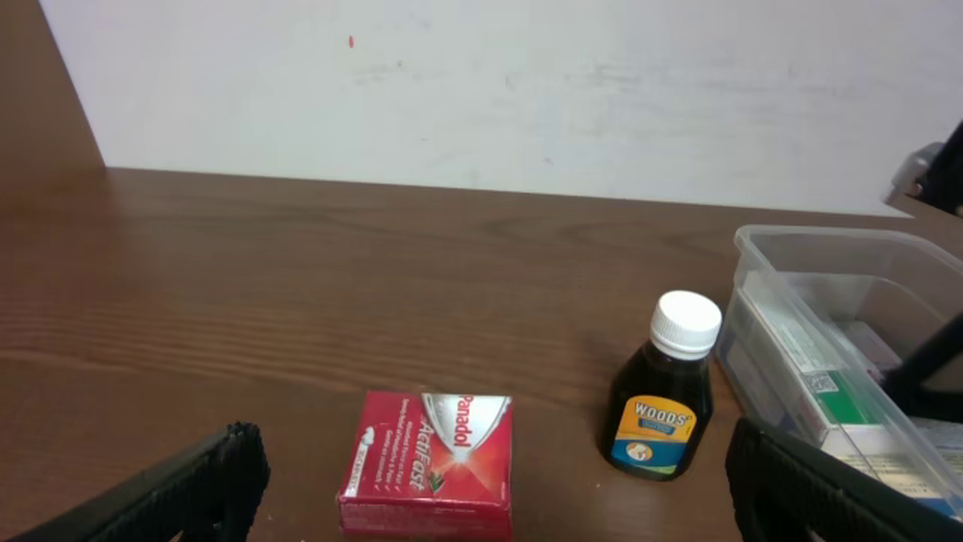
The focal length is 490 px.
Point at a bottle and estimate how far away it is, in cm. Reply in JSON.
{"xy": [659, 401], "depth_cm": 24.7}
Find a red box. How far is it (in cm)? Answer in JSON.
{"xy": [426, 488], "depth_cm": 23.8}
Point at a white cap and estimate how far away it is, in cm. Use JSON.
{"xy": [686, 318], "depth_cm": 22.9}
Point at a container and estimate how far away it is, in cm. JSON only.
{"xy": [847, 294], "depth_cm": 35.4}
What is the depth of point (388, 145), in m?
0.604
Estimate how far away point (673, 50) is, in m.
0.522
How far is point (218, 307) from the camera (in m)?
0.403
